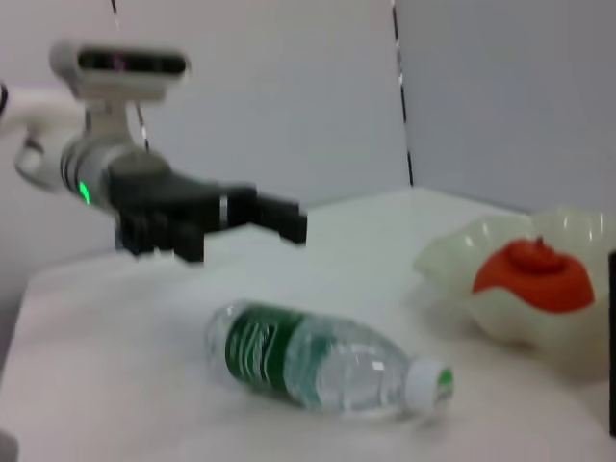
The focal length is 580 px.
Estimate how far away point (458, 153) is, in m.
0.836
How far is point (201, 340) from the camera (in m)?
0.517
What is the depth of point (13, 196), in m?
0.761
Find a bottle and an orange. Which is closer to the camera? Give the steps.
Bottle: pixel (323, 360), depth ≈ 35.9 cm
Orange: pixel (532, 273), depth ≈ 43.0 cm
Compare the depths: 35.9 < 43.0
Answer: bottle
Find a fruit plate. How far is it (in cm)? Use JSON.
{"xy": [453, 260], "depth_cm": 50.8}
